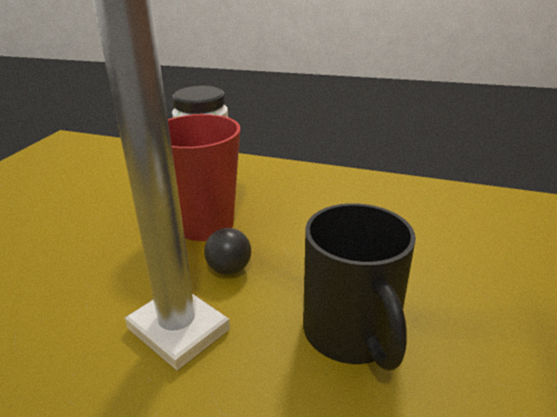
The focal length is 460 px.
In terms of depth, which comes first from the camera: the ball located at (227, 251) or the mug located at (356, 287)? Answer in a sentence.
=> The mug is in front.
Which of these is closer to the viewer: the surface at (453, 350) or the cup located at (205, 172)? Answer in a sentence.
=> The surface at (453, 350) is nearer the lens.
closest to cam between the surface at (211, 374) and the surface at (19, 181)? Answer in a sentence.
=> The nearer one is the surface at (211, 374).
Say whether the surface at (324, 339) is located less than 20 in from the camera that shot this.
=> yes
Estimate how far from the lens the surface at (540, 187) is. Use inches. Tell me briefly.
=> 78.0 in.
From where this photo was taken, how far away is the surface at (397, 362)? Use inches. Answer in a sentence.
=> That's 11.0 in.
